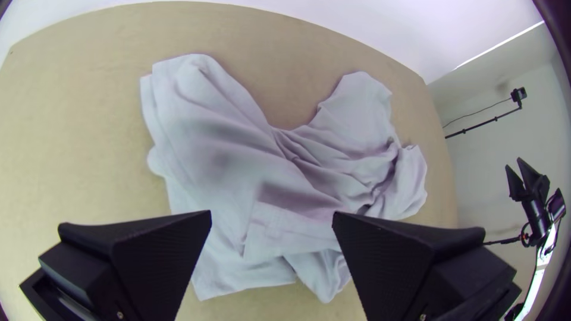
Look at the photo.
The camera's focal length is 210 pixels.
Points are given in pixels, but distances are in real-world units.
distance the spot at pixel (347,87) to the spot at pixel (249,76): 6.2in
the spot at pixel (347,87) depth from viewpoint: 11.7in
range to the spot at pixel (269,262): 7.9in
the spot at pixel (432,196) depth value: 16.2in
camera proximity the spot at pixel (119,57) vs the spot at pixel (358,187): the spot at pixel (119,57)
